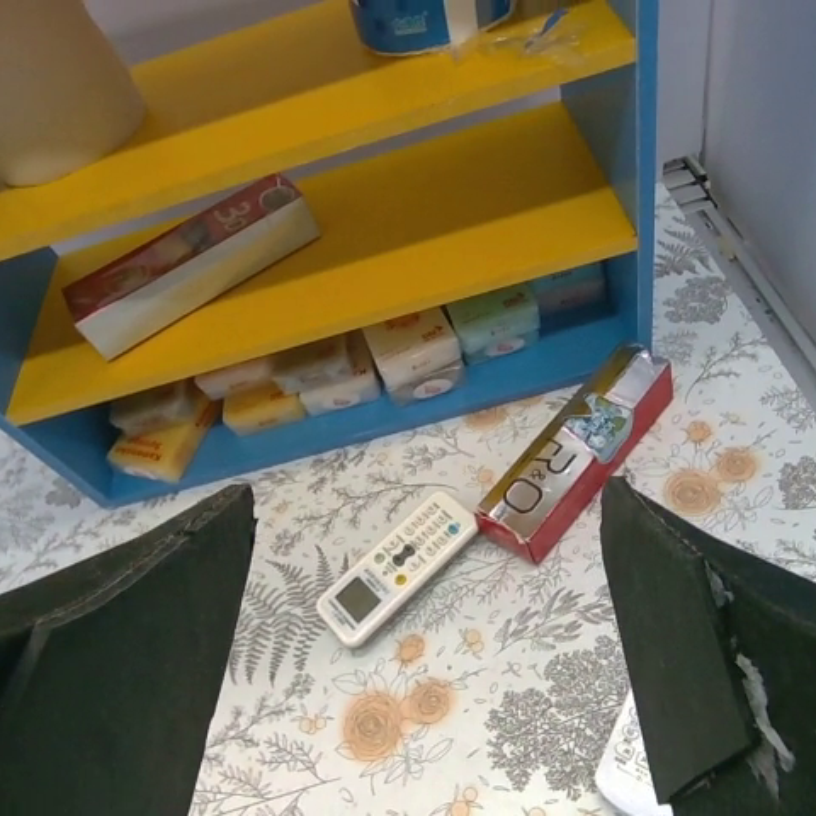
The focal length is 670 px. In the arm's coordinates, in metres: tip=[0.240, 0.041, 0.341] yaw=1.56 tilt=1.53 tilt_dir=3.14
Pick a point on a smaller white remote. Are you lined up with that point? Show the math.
Smaller white remote: at (419, 548)
Spot straight below the gripper: (561, 770)
Error right in the image ≈ -0.086 m
Error up in the image ≈ 0.147 m
Image right, in the arm's axes = (cos(yaw), sin(yaw)) = (cos(1.56), sin(1.56)) = (0.011, 1.000)
Image up, in the arm's axes = (-sin(yaw), cos(yaw)) = (-1.000, 0.011)
Move = error right × image right + error up × image up = -0.086 × (0.011, 1.000) + 0.147 × (-1.000, 0.011) = (-0.148, -0.084) m
Target = tip + move = (0.240, 0.041) + (-0.148, -0.084) = (0.092, -0.043) m
Length of the move = √((-0.148)² + (-0.084)²) = 0.170 m
Lined up (within 0.02 m)? 0.170 ≥ 0.02, so no
